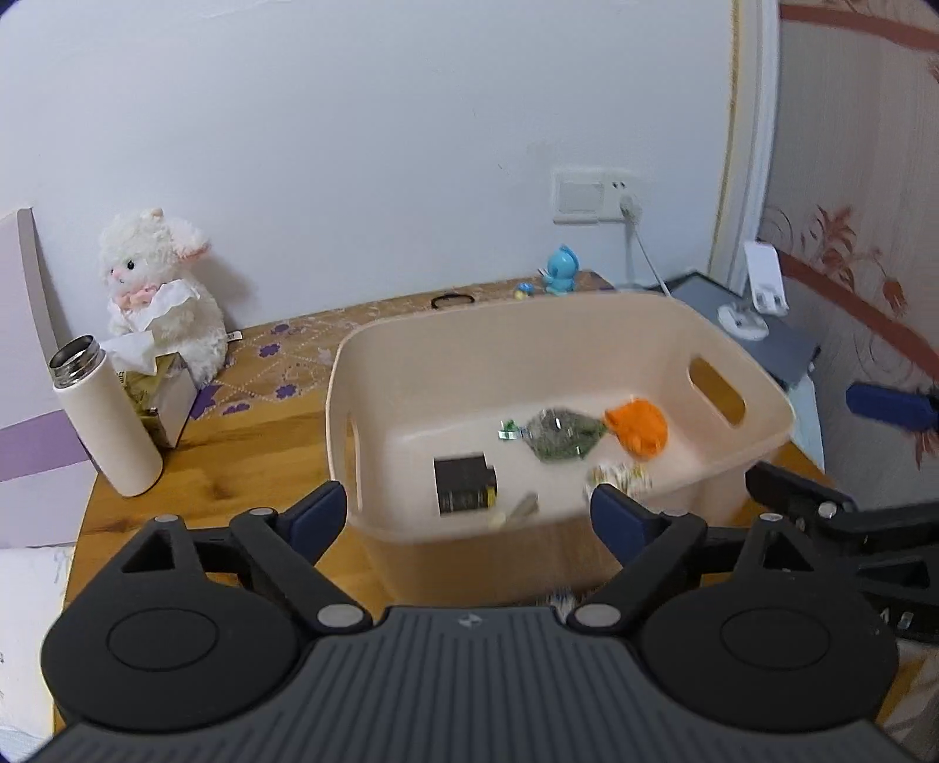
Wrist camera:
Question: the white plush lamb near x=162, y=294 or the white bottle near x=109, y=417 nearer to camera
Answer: white bottle

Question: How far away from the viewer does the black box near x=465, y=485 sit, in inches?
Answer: 12.5

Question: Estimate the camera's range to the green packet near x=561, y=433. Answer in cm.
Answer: 36.9

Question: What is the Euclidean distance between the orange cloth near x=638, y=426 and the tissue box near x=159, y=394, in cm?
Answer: 47.6

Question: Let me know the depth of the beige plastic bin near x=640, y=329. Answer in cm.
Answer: 38.5

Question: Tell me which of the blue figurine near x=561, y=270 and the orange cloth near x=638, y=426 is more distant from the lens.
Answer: blue figurine

